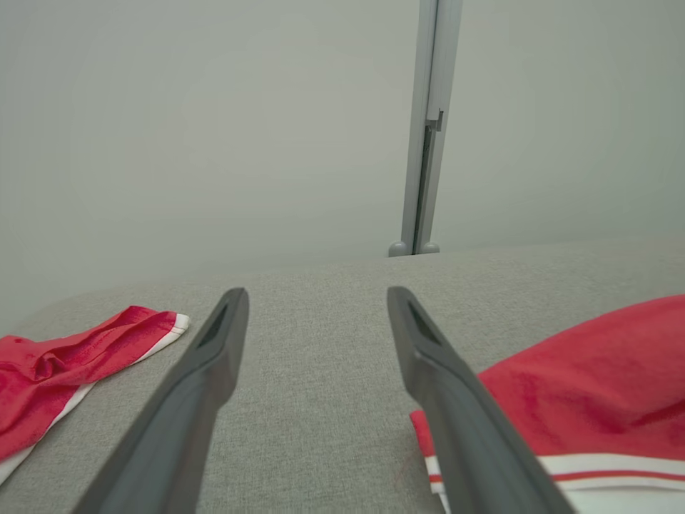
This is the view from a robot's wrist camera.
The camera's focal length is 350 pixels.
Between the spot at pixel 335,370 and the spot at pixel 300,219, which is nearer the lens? the spot at pixel 335,370
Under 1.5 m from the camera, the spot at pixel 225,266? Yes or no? yes
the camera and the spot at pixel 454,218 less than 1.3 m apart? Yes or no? yes
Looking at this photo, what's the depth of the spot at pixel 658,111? 0.717 m
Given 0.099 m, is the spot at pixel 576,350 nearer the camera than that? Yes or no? no
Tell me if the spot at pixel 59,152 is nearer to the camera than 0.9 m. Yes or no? yes
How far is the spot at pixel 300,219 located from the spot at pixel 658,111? 0.756 m
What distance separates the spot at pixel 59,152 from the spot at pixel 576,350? 0.801 m
